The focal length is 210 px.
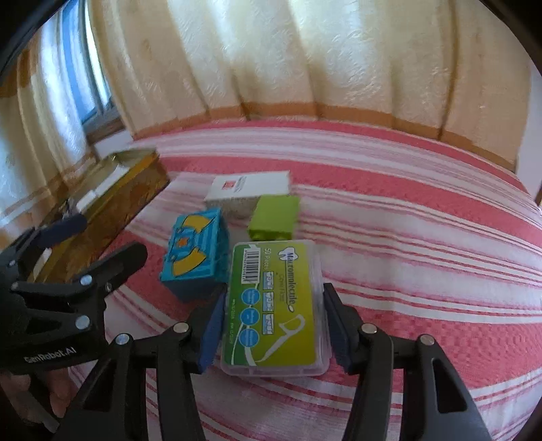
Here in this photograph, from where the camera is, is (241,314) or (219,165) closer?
(241,314)

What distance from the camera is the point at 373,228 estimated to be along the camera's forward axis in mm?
165

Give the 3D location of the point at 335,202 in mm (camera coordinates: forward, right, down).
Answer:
(194, 60, -31)

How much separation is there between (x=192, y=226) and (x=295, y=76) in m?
0.335

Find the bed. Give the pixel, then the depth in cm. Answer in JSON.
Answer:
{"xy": [407, 271], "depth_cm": 13.2}

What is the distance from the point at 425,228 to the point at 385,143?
0.615 ft

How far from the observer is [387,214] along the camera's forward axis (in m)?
0.175

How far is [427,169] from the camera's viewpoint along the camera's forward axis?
222mm

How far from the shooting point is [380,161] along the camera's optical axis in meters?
0.240

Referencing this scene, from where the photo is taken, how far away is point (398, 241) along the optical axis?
153 millimetres

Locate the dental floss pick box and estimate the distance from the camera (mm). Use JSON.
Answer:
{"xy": [276, 305], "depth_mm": 98}

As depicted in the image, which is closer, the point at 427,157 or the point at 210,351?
the point at 210,351

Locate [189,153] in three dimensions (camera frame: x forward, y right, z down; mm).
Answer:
(329, -149, -143)

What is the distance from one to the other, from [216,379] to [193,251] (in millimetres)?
85

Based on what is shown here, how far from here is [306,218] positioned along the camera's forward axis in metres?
0.182

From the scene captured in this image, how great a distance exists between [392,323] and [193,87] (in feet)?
1.738

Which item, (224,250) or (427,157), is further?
(427,157)

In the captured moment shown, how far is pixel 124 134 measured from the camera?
1.873 ft

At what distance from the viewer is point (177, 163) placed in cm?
30.7
